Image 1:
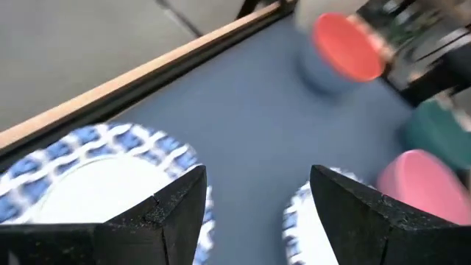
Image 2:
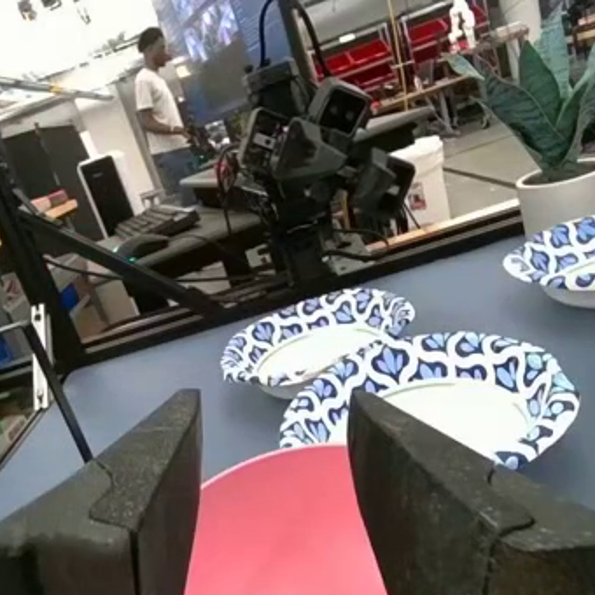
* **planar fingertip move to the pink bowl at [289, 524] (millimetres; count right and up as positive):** (25, -157)
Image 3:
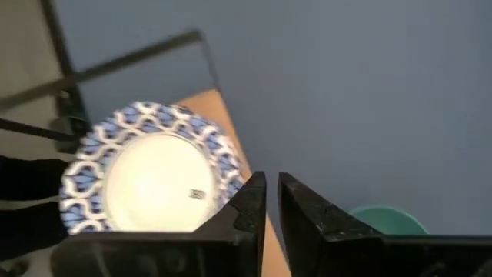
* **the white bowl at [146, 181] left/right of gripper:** left
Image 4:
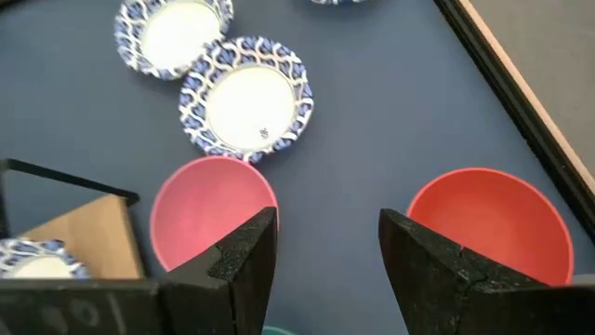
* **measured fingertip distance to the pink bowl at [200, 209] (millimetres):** 318
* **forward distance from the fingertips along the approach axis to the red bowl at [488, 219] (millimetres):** 204
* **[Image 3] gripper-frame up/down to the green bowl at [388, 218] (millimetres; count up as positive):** -167
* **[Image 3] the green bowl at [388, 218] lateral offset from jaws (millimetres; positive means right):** 185
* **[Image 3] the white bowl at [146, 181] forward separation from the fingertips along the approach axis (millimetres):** 156
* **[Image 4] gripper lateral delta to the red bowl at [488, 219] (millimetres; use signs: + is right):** 206
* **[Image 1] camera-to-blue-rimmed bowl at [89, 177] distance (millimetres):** 239
